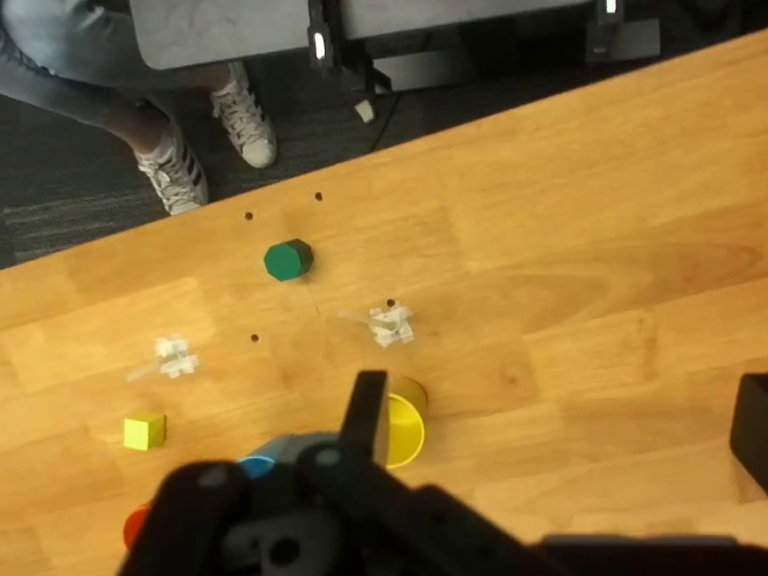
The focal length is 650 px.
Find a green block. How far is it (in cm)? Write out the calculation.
Pixel: (287, 261)
Endpoints: (265, 266), (311, 255)
Apparent size = sqrt((311 - 265)^2 + (266 - 255)^2) = 47 px
Actual size: about 4.7 cm
Distance from the camera = focal length * actual size / apparent size = 650 * 4.7 / 47 = 65.0 cm
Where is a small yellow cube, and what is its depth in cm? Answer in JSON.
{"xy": [144, 432], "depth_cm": 72.3}
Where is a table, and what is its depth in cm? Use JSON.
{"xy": [663, 218], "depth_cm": 61.5}
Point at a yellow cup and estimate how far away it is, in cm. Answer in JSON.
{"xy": [405, 430], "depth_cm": 66.6}
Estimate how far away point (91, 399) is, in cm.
75.9
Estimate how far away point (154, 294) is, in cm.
71.5
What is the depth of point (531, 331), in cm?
66.0
